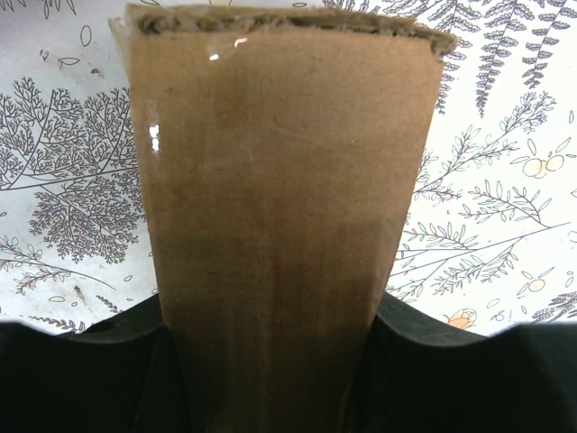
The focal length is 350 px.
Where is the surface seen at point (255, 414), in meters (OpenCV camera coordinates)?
(-0.007, 0.052, 0.093)

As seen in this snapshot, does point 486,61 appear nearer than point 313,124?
No

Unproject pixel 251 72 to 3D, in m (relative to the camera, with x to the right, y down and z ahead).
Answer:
(-0.005, -0.026, 0.062)

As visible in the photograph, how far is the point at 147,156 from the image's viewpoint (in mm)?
69

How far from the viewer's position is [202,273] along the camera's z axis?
7.8cm

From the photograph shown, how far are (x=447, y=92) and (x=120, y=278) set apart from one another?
18.2 centimetres

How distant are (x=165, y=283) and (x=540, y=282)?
21.4 centimetres

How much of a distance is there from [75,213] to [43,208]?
0.015 metres

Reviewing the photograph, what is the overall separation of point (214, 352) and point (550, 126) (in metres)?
0.172

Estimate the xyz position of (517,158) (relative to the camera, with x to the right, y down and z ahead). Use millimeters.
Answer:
(111, -29, 164)

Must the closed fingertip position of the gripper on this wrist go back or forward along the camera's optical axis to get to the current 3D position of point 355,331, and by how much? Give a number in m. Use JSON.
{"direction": "back", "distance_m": 0.062}

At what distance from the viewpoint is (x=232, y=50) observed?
61 mm

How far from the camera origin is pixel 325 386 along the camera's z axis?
0.093 meters

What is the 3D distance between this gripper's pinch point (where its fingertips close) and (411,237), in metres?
0.077

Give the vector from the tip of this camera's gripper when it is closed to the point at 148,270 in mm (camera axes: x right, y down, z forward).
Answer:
(-69, 9, 37)

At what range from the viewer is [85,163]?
157 millimetres

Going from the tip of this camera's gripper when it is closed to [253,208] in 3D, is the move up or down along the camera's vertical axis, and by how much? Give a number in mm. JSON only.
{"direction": "up", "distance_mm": 20}

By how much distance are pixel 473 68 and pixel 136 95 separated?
0.138 meters

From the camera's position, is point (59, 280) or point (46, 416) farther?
point (59, 280)

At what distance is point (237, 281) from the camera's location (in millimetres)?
79

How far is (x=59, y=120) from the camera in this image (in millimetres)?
148

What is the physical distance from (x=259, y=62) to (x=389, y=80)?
0.080 ft

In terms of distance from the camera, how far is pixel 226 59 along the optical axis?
6.1 cm

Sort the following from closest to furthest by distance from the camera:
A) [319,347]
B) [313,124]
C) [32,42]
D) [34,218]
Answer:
[313,124] → [319,347] → [32,42] → [34,218]

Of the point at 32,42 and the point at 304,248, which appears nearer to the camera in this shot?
the point at 304,248

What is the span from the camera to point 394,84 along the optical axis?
0.066m

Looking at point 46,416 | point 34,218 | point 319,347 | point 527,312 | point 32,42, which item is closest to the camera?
point 46,416
